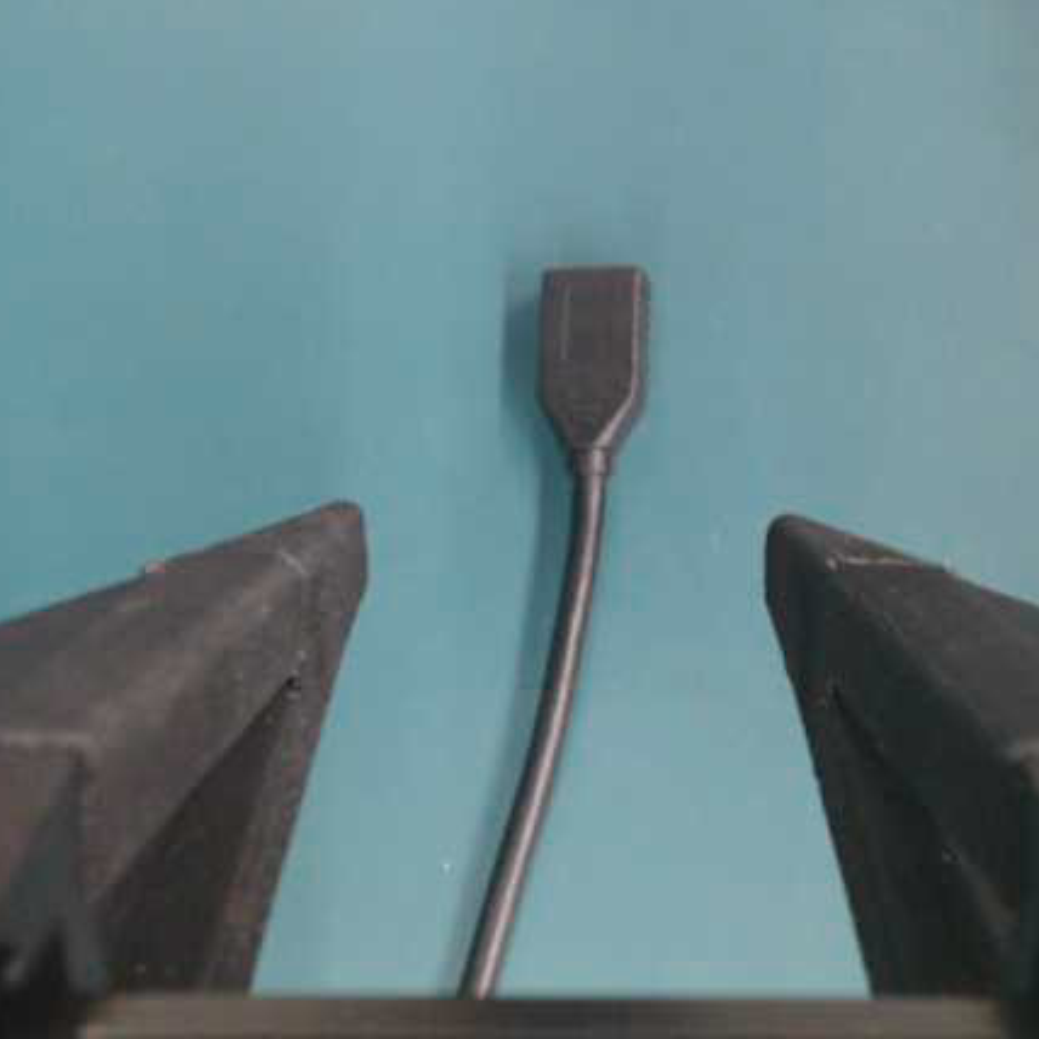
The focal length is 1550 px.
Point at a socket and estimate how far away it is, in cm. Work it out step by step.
Position in the image: (595, 348)
Edge pixels: (530, 864), (601, 269)
Size in pixels = sqrt((601 - 530)**2 + (864 - 269)**2) = 599 px
Physical size ~ 10.7 cm
Distance = focal length * physical size / size in pixels = 1550 * 10.7 / 599 = 27.7 cm
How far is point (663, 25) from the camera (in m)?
0.300
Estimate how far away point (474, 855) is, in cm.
27.9
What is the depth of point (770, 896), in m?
0.274
